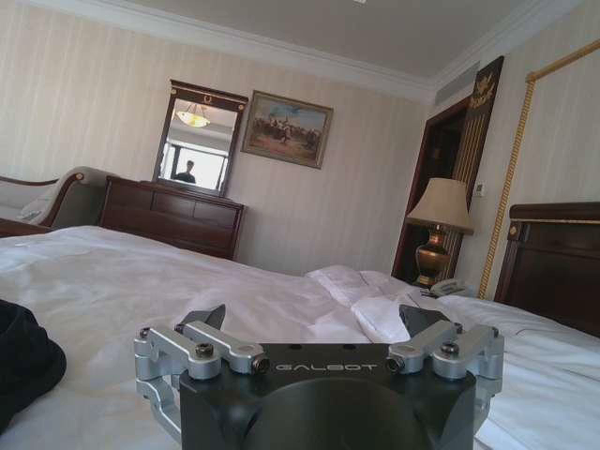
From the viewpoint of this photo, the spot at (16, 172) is 340.2 centimetres away.
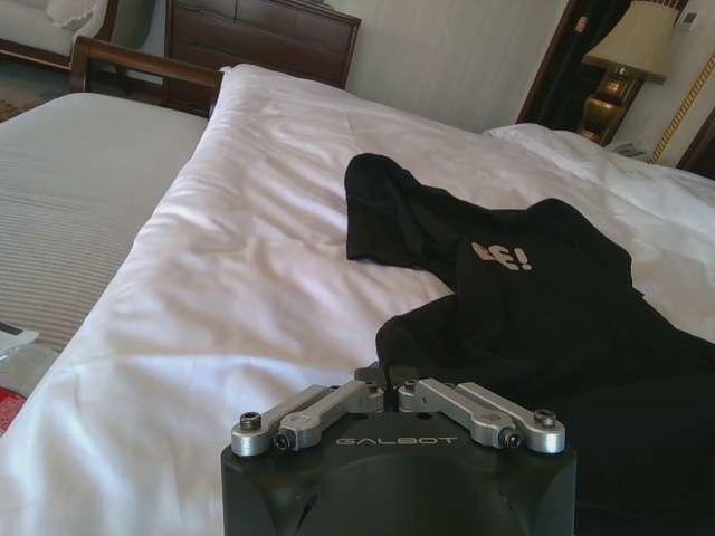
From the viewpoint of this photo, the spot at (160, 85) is 305.0 centimetres away.
